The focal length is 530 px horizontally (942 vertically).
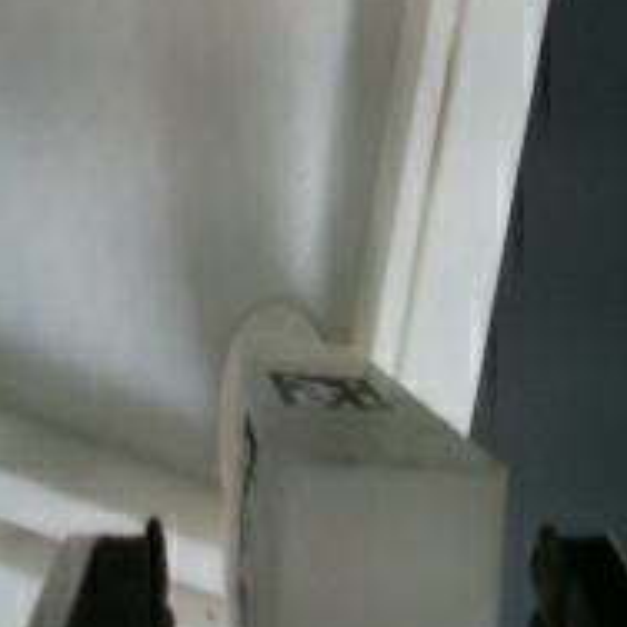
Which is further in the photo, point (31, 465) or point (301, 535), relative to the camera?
point (31, 465)

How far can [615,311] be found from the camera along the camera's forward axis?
0.581 ft

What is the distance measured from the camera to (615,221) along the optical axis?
17.4 cm

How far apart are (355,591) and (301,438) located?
1.5 cm

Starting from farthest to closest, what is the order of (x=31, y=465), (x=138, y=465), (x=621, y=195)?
(x=621, y=195), (x=138, y=465), (x=31, y=465)

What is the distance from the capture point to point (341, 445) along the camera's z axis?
78 millimetres

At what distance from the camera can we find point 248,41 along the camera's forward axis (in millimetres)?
150

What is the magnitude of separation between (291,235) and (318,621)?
92 millimetres

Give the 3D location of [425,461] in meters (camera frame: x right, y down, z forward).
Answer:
(0.016, 0.012, 0.075)

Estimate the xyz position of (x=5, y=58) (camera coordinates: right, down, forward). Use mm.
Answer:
(-81, -38, 139)

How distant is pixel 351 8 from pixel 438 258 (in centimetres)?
5.1

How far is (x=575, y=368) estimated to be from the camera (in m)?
0.177

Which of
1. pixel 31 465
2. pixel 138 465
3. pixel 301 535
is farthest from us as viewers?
pixel 138 465

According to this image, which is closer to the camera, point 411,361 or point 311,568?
point 311,568

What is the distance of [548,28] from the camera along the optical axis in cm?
16.4

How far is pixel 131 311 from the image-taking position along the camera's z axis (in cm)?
14.9

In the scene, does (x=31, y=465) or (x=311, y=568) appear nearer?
(x=311, y=568)

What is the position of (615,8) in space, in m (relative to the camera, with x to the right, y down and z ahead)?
(0.096, -0.055, 0.167)

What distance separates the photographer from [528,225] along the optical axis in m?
0.169

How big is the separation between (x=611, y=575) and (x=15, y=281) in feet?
0.469

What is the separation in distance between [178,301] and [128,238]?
0.017 metres

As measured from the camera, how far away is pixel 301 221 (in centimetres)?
15.6
